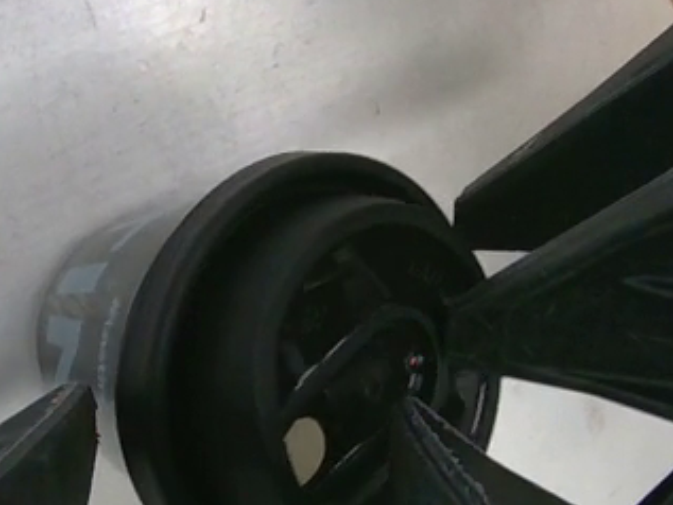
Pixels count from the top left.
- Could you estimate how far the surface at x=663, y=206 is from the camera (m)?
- 0.14 meters.
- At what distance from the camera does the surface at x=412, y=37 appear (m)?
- 0.31 meters.
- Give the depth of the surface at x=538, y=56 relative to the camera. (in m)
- 0.35 meters.
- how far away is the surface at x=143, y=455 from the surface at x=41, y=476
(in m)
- 0.03 meters.
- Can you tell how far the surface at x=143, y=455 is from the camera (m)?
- 0.14 meters.
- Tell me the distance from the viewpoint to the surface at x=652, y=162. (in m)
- 0.20 meters.
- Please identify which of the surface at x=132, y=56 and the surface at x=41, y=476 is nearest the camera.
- The surface at x=41, y=476.
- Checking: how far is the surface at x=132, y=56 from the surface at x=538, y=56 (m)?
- 0.18 meters.
